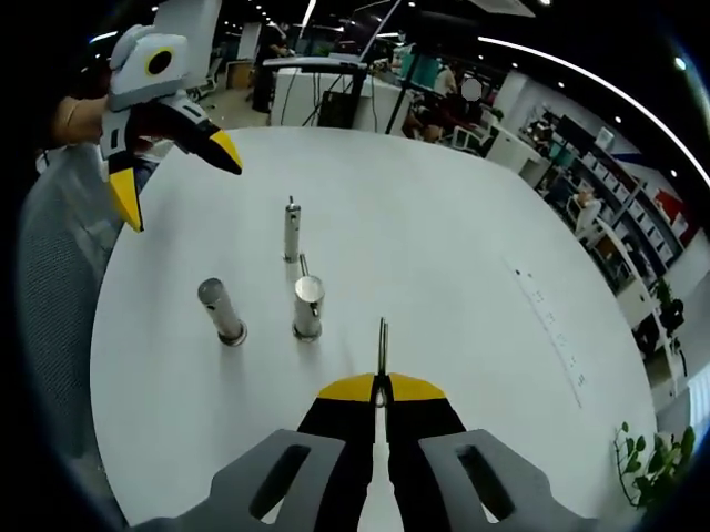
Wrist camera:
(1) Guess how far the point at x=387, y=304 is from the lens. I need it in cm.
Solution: 23.0
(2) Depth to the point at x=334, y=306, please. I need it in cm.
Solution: 21.3
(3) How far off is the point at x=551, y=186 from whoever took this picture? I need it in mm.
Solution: 3116
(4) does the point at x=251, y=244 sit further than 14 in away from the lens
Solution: no
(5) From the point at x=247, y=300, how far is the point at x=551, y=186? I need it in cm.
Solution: 476.2
